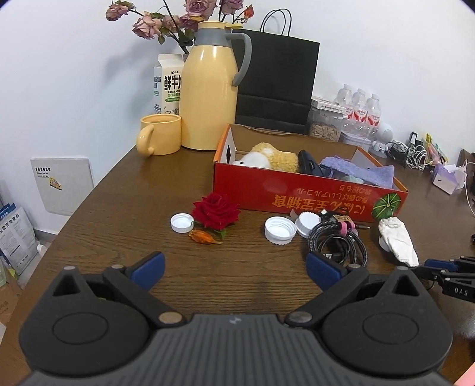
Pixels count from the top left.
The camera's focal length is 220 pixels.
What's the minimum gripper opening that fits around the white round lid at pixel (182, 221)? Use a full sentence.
The estimated width of the white round lid at pixel (182, 221) is 30 millimeters.
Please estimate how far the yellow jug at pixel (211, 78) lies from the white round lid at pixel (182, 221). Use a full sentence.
Measured in 3D, the distance from the yellow jug at pixel (211, 78) to the white round lid at pixel (182, 221) is 325 millimeters.
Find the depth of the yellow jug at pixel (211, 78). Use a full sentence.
The distance between the camera and the yellow jug at pixel (211, 78) comes out to 429 millimeters.
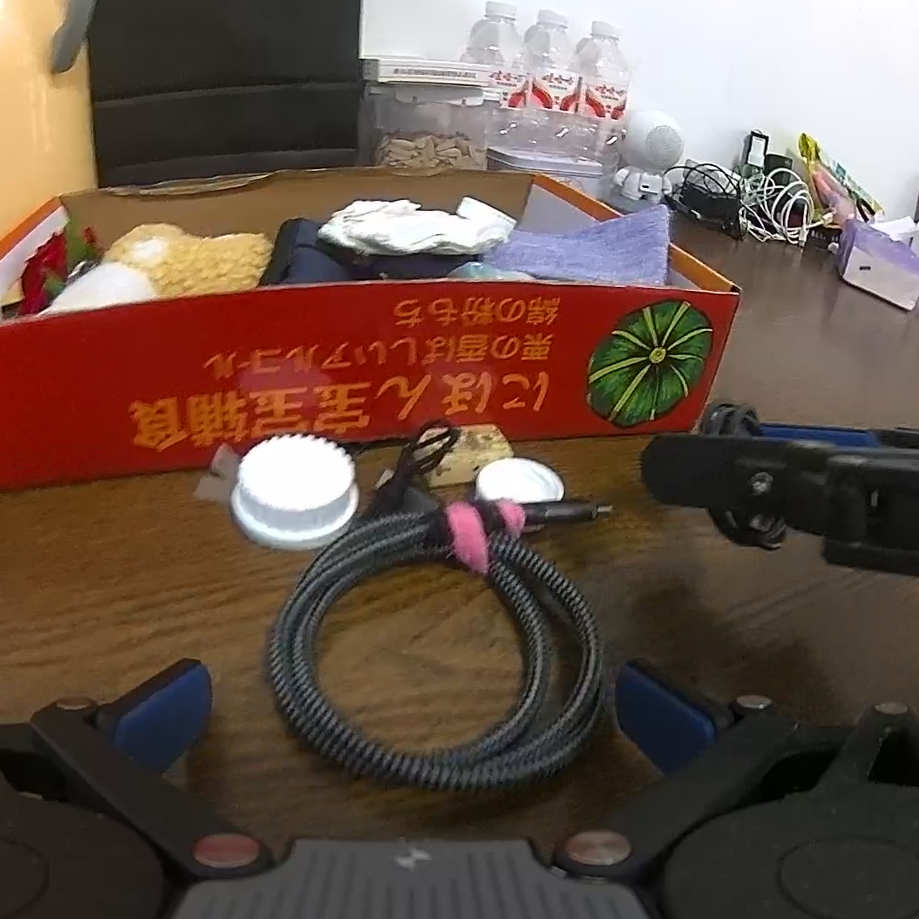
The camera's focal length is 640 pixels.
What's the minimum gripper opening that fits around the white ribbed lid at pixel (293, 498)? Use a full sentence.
The estimated width of the white ribbed lid at pixel (293, 498) is 40 millimeters.
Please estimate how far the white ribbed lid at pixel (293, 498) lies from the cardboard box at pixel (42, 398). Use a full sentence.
Measured in 3D, the distance from the white ribbed lid at pixel (293, 498) to the cardboard box at pixel (42, 398) is 97 millimeters.
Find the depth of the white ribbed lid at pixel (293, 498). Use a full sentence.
The distance between the camera and the white ribbed lid at pixel (293, 498) comes out to 195 millimeters.
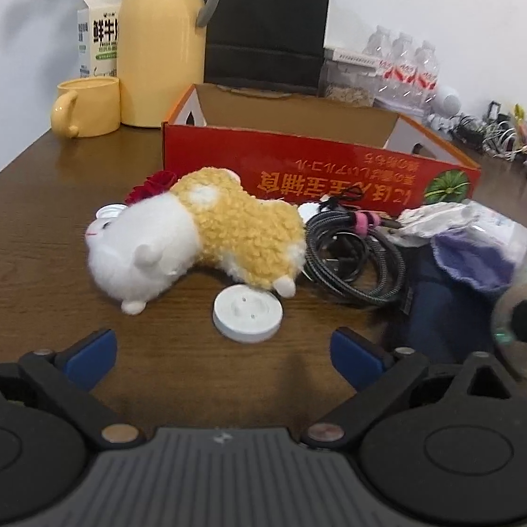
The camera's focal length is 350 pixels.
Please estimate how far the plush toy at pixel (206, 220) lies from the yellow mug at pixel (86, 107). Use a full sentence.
Measured in 3D, the distance from the plush toy at pixel (206, 220) to the yellow mug at pixel (86, 107) is 342 millimeters.
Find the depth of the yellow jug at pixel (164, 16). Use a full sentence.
The distance between the camera and the yellow jug at pixel (164, 16) comes out to 414 millimeters.
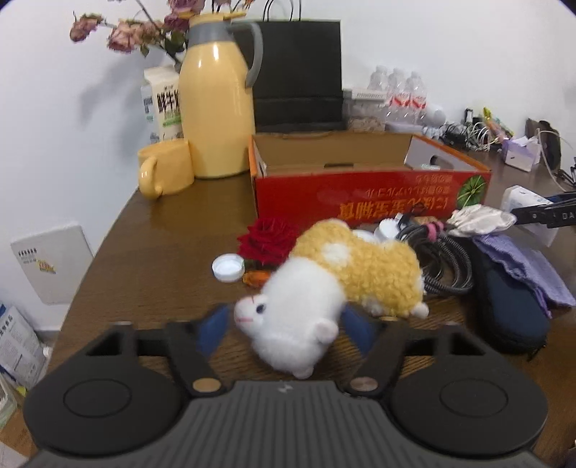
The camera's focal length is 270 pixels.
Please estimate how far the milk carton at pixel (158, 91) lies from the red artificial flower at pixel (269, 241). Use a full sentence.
Measured in 3D, the distance from the milk carton at pixel (158, 91) to the red artificial flower at pixel (269, 241) is 423 millimeters.
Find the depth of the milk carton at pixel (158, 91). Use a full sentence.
The distance between the camera and the milk carton at pixel (158, 91) comes out to 430 millimeters.
